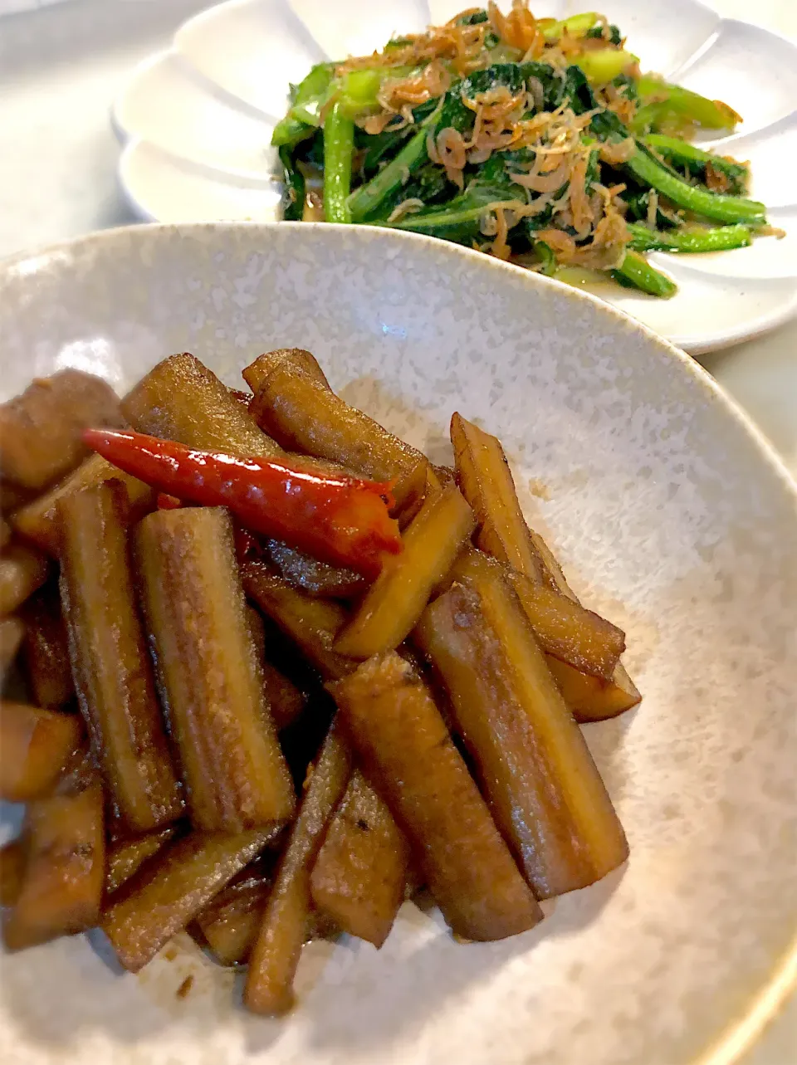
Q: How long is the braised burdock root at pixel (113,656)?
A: 4.6 centimetres
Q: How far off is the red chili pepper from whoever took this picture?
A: 15.4 centimetres
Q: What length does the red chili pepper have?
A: 4.5 centimetres
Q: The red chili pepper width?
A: 1.0 centimetres
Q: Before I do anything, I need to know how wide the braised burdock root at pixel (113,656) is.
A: 1.0 centimetres
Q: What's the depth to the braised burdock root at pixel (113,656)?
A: 15.1 centimetres
